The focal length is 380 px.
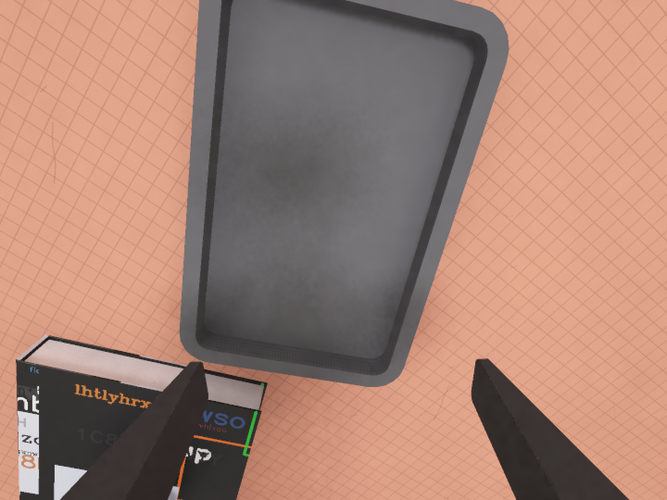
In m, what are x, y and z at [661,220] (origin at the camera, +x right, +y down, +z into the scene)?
(0.161, -0.014, 0.185)

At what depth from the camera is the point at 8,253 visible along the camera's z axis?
187 mm

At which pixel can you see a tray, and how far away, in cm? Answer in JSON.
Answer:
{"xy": [328, 177], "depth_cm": 17.2}

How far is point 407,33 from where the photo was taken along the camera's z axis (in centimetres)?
15.0

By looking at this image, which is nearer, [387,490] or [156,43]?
[156,43]

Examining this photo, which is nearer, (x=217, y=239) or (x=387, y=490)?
(x=217, y=239)

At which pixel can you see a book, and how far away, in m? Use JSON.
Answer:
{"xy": [103, 402], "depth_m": 0.195}

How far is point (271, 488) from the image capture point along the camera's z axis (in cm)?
25.2

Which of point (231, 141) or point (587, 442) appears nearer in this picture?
point (231, 141)

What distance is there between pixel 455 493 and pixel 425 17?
282 millimetres

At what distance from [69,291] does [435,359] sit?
0.656 ft

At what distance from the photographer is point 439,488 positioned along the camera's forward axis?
0.835ft

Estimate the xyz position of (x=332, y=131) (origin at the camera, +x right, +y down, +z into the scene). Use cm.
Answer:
(-0.1, -5.1, 16.4)

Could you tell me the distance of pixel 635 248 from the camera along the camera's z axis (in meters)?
0.190

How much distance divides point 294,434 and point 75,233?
167 mm

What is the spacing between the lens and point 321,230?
18.1 centimetres

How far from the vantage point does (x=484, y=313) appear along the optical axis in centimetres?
20.3

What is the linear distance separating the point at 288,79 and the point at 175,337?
0.146 m

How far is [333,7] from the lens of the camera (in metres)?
0.147
